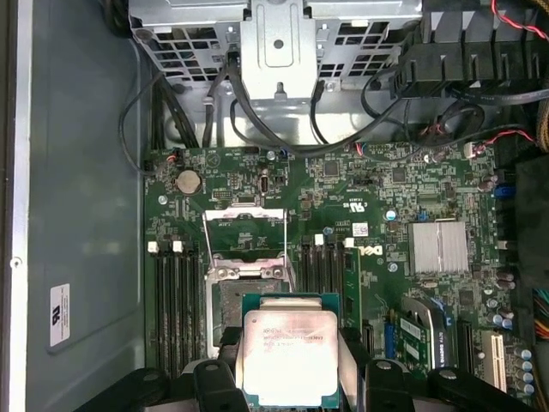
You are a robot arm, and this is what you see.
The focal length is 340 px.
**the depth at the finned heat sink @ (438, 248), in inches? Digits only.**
11

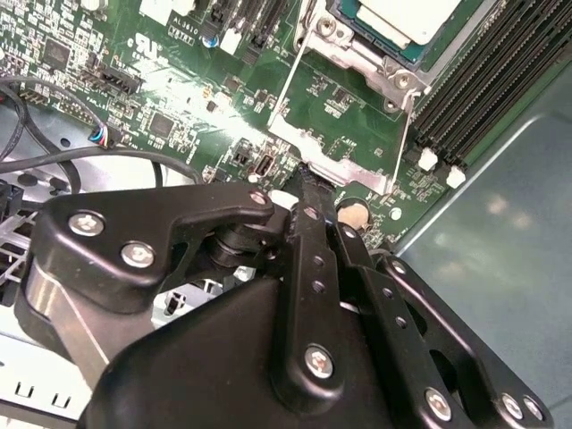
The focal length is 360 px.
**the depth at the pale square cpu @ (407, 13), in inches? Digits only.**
6

